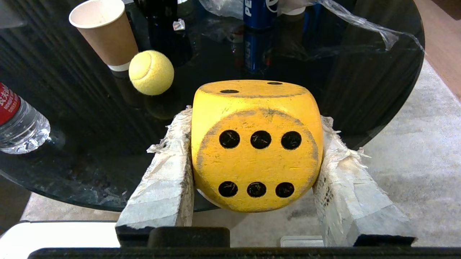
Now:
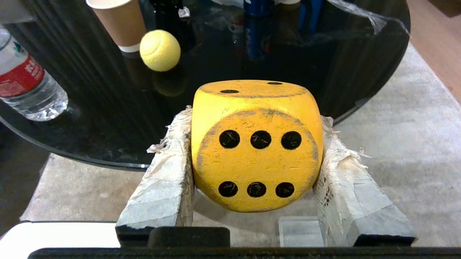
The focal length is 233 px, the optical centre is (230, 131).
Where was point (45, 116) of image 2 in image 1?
[24, 149]
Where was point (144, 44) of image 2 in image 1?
[134, 68]
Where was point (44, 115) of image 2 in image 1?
[23, 148]
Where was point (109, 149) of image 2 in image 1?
[94, 189]
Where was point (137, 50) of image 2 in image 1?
[127, 70]
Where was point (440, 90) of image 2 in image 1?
[448, 98]
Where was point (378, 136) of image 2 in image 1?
[383, 148]
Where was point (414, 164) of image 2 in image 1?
[422, 179]
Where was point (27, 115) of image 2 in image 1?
[5, 149]
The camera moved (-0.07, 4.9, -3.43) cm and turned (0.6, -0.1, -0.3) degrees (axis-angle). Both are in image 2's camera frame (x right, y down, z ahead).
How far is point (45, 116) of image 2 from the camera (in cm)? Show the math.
Match in image 1: (24, 149)
Lens distortion: small
Without the rotation = (24, 149) rotated by (-0.6, 0.1, 0.3) degrees = (24, 150)
Shift in y = 150 − 116 = 34 px
Pixels from centre = 150 − 131 = 19 px
Depth = (focal length × move down − pixels from centre × move ahead) / shift = (233 × 4.9 − 19 × (-3.43)) / 34 = (1141.7 − (-65.17)) / 34 = 1206.87 / 34 = 35.5 cm
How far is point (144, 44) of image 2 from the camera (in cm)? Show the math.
Match in image 1: (134, 68)
Lens distortion: small
Without the rotation = (134, 68) rotated by (-0.6, 0.1, 0.3) degrees = (135, 70)
Shift in y = 70 − 44 = 26 px
Pixels from centre = 70 − 131 = -61 px
Depth = (focal length × move down − pixels from centre × move ahead) / shift = (233 × 4.9 − (-61) × (-3.43)) / 26 = (1141.7 − 209.23) / 26 = 932.47 / 26 = 35.9 cm
